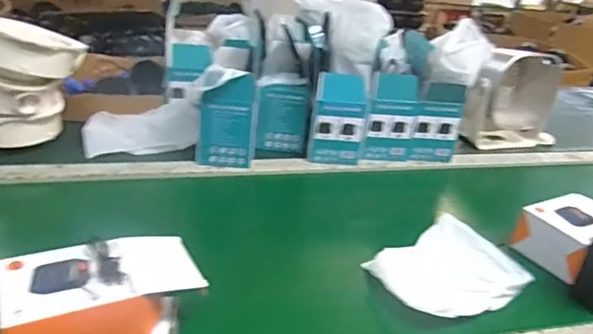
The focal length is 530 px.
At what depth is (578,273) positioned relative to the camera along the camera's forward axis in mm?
643

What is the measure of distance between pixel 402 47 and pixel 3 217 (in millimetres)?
711

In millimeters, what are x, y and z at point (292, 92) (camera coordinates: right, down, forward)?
(-7, -125, 904)

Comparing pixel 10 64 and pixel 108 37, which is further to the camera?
pixel 108 37

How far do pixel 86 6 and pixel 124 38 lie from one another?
57.8 centimetres

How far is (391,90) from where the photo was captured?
893mm

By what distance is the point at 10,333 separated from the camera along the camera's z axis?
1.434ft

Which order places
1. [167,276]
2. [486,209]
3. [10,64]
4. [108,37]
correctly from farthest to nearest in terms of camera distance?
[108,37]
[486,209]
[10,64]
[167,276]

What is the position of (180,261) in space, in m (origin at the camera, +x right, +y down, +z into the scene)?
(-0.116, 0.094, 0.537)

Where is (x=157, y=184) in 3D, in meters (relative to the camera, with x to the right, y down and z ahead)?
(-0.233, 0.030, 0.900)

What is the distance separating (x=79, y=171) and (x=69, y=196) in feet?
0.230

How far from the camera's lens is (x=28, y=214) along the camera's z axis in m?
0.843

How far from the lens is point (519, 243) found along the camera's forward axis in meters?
0.727

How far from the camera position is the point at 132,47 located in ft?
6.973

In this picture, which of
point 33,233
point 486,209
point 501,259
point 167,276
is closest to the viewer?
point 167,276

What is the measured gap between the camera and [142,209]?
0.902 m

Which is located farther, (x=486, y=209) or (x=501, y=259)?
(x=486, y=209)

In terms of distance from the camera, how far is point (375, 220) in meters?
0.934

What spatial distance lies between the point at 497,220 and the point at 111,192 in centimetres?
67.3

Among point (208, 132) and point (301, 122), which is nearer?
point (208, 132)

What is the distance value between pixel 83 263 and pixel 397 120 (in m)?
0.574

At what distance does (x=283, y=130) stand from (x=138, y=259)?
44.8 centimetres

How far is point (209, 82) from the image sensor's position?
81.1 cm
